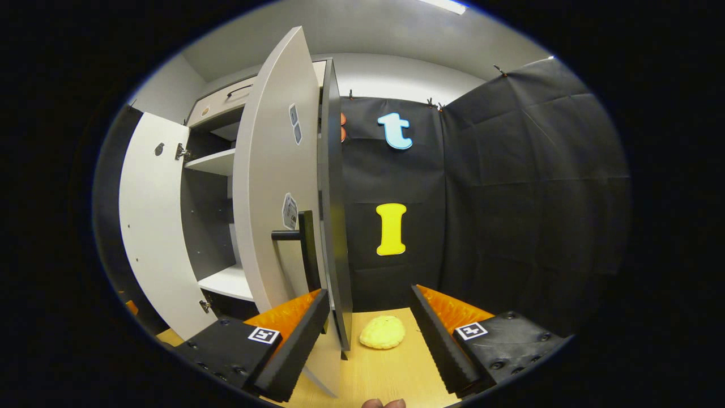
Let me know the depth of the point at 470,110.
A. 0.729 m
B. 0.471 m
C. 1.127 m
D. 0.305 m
A

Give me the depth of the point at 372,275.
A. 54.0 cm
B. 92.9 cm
B

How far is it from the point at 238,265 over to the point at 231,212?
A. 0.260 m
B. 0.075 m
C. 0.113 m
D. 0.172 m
A

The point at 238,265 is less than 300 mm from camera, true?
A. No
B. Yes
A

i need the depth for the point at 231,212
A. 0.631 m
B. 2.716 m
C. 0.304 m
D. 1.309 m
A

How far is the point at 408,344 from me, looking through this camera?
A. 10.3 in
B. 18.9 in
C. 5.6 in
B

